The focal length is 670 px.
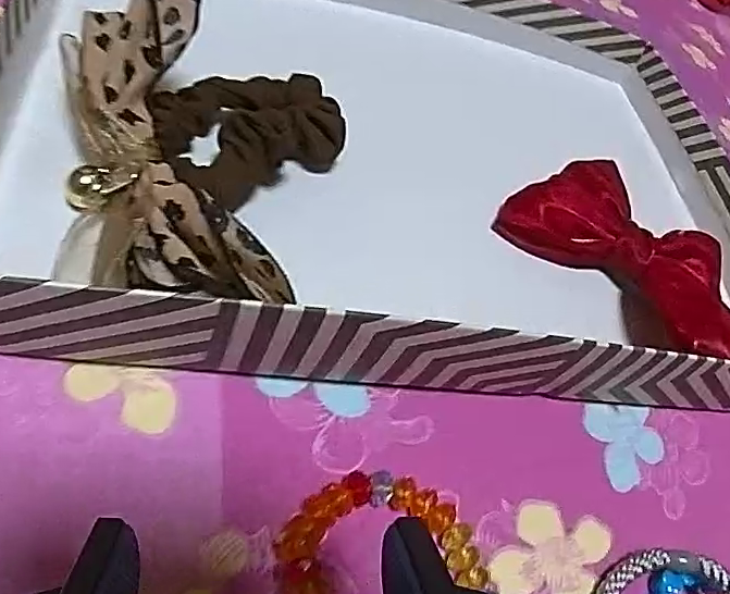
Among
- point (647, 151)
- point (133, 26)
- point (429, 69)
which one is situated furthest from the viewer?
point (647, 151)

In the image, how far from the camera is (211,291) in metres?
0.177

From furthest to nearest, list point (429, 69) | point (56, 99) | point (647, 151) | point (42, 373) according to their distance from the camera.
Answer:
point (647, 151) → point (429, 69) → point (56, 99) → point (42, 373)

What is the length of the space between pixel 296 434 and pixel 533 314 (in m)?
0.103

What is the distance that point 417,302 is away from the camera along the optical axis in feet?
0.725

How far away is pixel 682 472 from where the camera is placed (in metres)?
0.222

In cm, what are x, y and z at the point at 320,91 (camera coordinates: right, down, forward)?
(-1.5, -7.8, 24.6)

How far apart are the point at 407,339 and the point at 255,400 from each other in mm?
46

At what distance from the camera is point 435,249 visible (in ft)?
0.783

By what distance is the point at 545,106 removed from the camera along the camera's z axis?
0.329 m

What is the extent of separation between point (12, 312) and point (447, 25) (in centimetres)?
27.9

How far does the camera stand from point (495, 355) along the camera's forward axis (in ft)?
0.602

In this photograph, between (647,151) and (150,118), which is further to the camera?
(647,151)

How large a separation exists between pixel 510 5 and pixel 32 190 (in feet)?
0.870

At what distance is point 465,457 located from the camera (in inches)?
7.62

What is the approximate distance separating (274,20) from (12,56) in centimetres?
12.9

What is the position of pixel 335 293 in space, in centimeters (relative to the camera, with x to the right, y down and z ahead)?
(-0.9, -0.1, 21.2)

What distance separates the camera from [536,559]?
0.181 metres

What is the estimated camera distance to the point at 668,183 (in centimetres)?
33.4

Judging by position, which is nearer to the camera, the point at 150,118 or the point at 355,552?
the point at 355,552

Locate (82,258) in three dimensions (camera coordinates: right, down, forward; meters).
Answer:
(-0.079, -0.012, 0.178)

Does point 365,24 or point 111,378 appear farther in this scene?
point 365,24
